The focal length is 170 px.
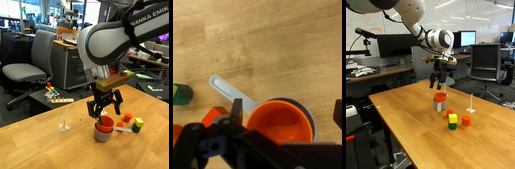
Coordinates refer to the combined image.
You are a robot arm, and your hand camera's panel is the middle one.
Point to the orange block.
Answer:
(215, 115)

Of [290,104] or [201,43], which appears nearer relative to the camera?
[290,104]

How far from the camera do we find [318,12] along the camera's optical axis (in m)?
0.290

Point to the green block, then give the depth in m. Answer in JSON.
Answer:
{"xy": [182, 94], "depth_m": 0.293}

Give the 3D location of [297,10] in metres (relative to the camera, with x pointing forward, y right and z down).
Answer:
(0.298, 0.070, -0.127)

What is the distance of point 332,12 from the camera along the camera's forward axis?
0.936ft

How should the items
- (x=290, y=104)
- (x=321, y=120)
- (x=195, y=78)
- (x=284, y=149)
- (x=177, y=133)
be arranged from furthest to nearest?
(x=195, y=78) → (x=177, y=133) → (x=321, y=120) → (x=290, y=104) → (x=284, y=149)

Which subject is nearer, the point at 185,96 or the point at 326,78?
the point at 326,78

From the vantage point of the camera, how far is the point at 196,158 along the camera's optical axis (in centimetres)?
8.6

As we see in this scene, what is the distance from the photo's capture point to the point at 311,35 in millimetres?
288

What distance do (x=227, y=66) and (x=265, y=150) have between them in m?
0.247

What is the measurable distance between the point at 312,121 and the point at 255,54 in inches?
5.90

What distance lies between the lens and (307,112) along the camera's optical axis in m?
0.221

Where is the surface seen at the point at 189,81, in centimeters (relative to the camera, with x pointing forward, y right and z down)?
(32.5, -12.8, -0.5)

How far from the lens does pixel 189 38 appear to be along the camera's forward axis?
0.336 meters

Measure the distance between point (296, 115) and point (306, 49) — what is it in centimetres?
11.1

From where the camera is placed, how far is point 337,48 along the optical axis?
10.92 inches

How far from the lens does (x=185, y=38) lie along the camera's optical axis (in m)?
0.337
